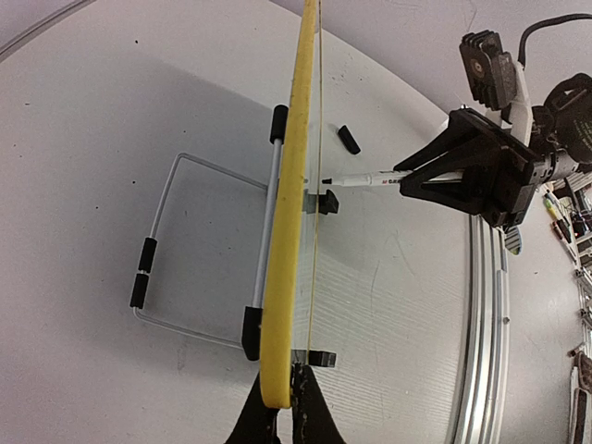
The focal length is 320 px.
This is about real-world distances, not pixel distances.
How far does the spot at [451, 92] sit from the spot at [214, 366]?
69.1 centimeters
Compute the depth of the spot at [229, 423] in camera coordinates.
21.2 centimeters
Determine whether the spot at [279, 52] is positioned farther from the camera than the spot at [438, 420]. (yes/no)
yes
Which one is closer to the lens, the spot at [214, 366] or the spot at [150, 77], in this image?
the spot at [214, 366]
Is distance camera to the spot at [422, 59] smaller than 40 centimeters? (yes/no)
no
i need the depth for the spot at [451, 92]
60.2 centimeters
